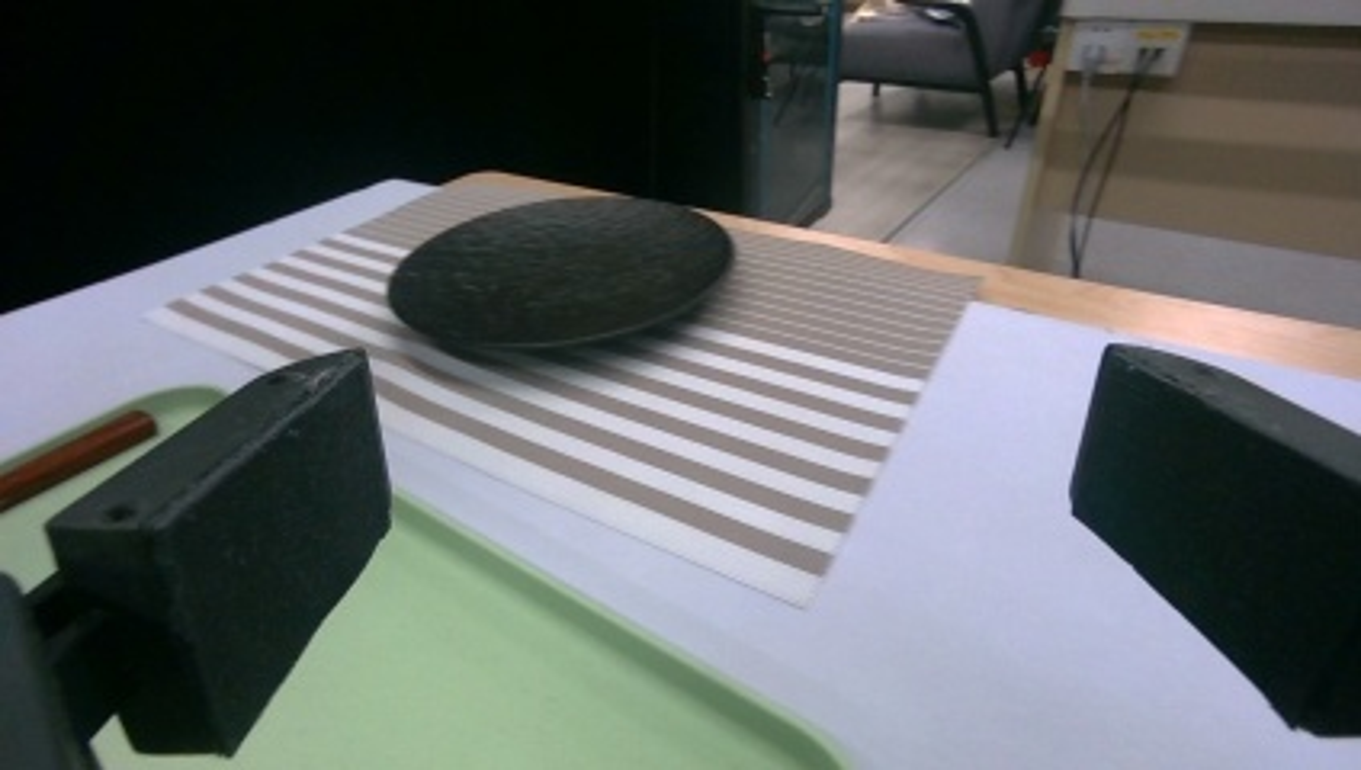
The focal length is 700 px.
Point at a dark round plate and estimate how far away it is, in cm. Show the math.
Pixel: (569, 271)
Opposite edges: (392, 277), (726, 267)
Apparent size = √((726 - 392)² + (277 - 267)²) = 334 px
True size ≈ 20.1 cm
Distance from the camera = focal length · true size / apparent size = 700 · 20.1 / 334 = 42.1 cm
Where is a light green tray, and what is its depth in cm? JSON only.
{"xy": [470, 668], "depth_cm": 22.0}
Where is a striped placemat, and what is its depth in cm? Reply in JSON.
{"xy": [701, 431], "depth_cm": 31.7}
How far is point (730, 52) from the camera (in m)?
1.452
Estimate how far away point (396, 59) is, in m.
1.106
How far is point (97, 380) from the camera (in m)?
0.382
